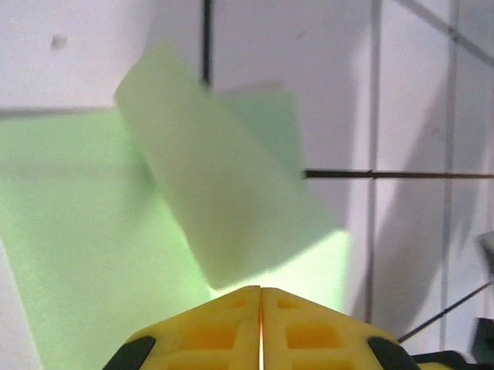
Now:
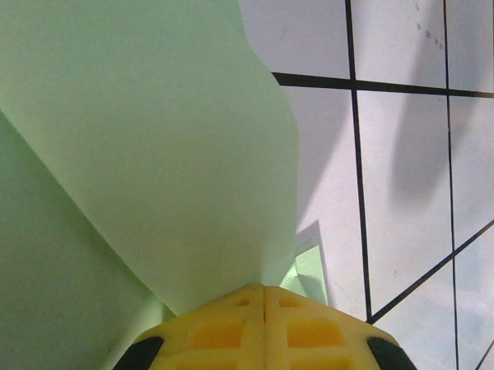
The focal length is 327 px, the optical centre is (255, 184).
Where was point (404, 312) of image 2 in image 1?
hidden
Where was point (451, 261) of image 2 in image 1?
[441, 318]
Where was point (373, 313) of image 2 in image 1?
hidden
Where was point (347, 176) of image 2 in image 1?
[361, 244]
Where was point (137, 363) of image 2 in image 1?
on the gripper
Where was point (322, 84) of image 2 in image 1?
[349, 175]
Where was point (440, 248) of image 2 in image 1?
[431, 307]
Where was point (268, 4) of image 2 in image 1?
[319, 122]
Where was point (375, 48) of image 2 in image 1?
[391, 145]
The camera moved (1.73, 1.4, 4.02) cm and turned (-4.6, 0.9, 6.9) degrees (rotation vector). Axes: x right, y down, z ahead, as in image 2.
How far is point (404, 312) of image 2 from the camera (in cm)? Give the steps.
Match in image 1: hidden, so can't triangulate
Estimated depth ≈ 16.2 cm
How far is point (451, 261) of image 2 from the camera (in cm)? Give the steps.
Match in image 1: (441, 318)
Lens distortion: small
Corrected for the turn = (441, 318) rotated by (4.6, -0.9, -6.9) degrees = (442, 265)
Disparity in x = 442 - 451 = -9 px, too small to triangulate
Estimated depth ≈ 20.2 cm
